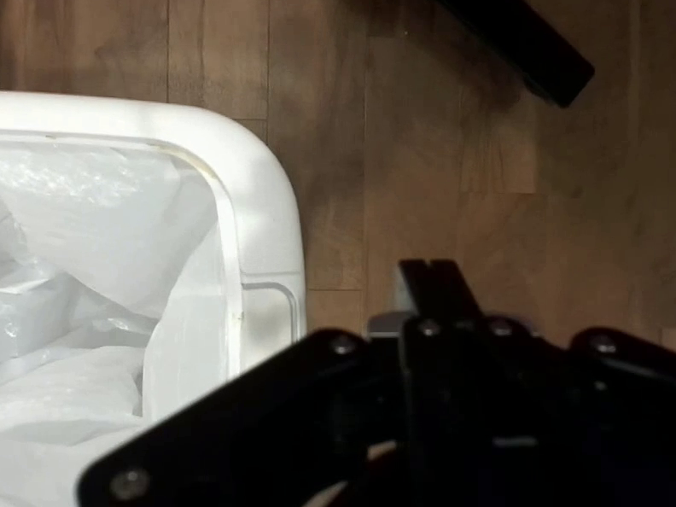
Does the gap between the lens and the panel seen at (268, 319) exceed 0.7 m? No.
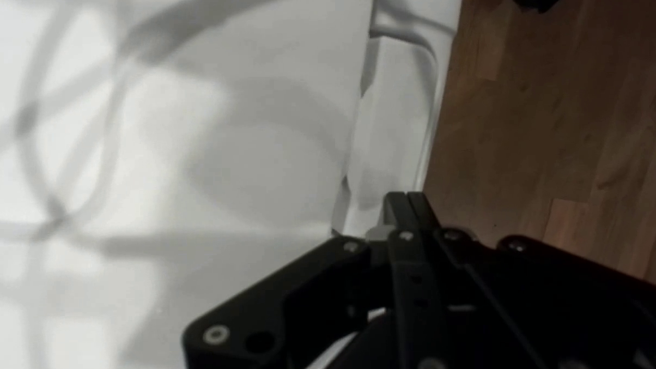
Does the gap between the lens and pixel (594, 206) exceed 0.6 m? Yes.
